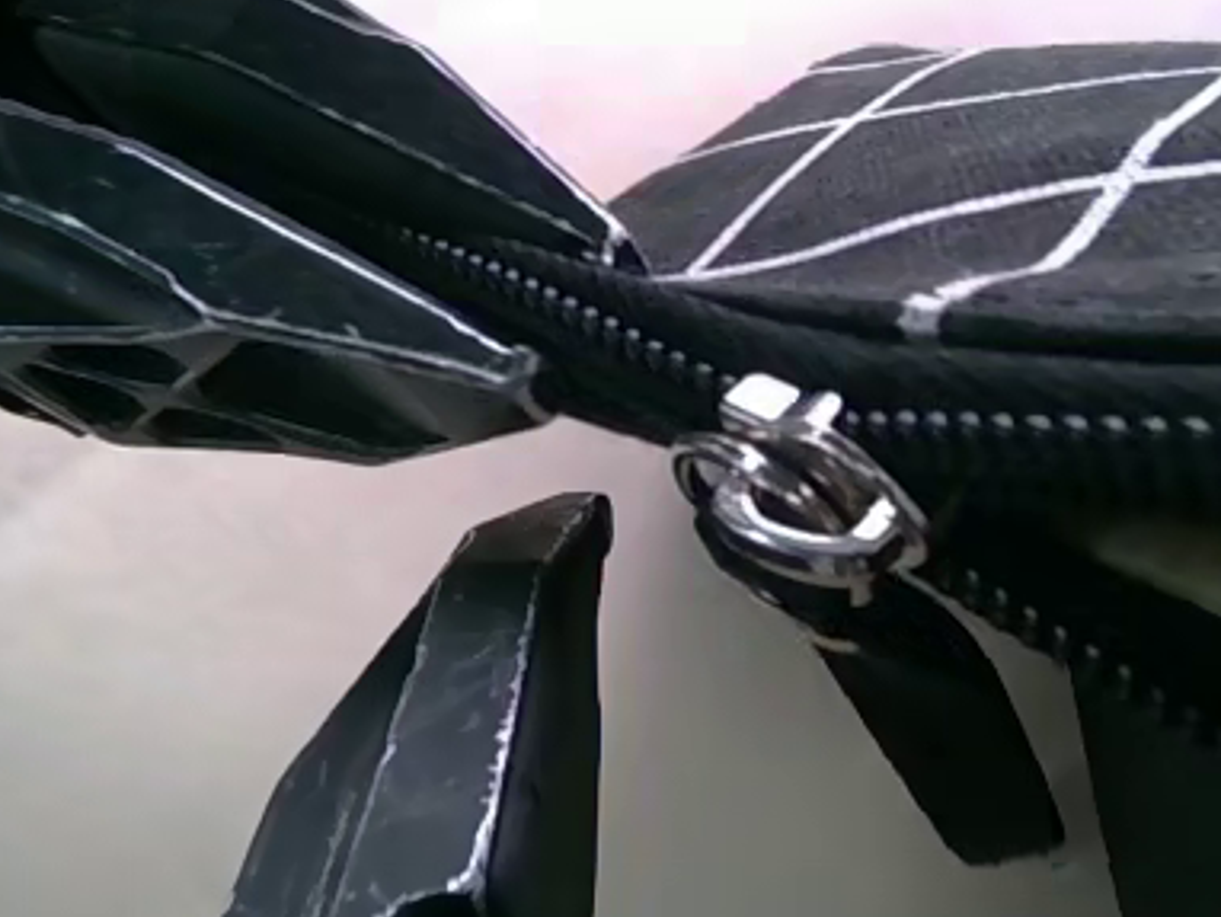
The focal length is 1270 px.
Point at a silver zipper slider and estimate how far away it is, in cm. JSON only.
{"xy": [797, 500], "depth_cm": 7.2}
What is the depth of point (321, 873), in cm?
6.2
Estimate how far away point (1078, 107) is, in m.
0.106
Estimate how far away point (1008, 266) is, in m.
0.078
